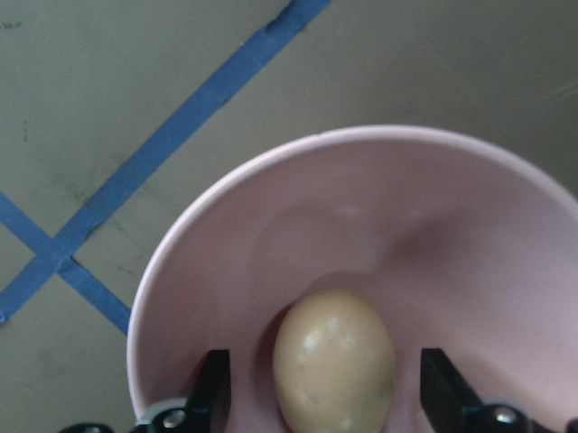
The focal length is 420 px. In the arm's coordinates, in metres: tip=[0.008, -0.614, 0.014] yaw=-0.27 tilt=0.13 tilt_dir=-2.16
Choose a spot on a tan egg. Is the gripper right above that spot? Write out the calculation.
Tan egg: at (334, 361)
Where the gripper would land: (323, 367)
Offset right in the image ≈ 0.002 m
Offset up in the image ≈ 0.018 m
Image right, in the arm's axes = (cos(yaw), sin(yaw)) = (cos(-0.27), sin(-0.27)) = (0.964, -0.267)
Image up, in the arm's axes = (-sin(yaw), cos(yaw)) = (0.267, 0.964)
Move = offset right × image right + offset up × image up = 0.002 × (0.964, -0.267) + 0.018 × (0.267, 0.964) = (0.007, 0.017) m
New position = tip + move = (0.008, -0.614) + (0.007, 0.017) = (0.015, -0.597) m
Length of the move = √(0.007² + 0.017²) = 0.018 m
Lined up (within 0.02 m)? 0.018 < 0.02, so yes
